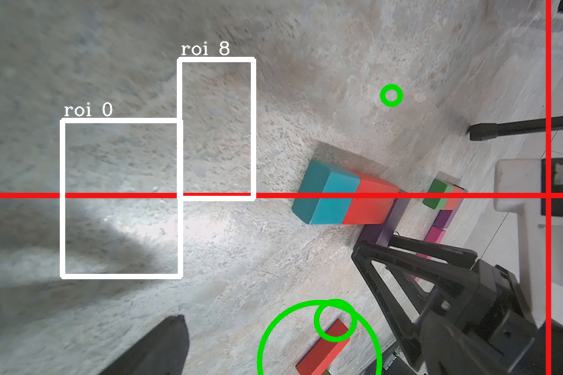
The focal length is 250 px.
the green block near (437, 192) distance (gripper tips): 24 centimetres
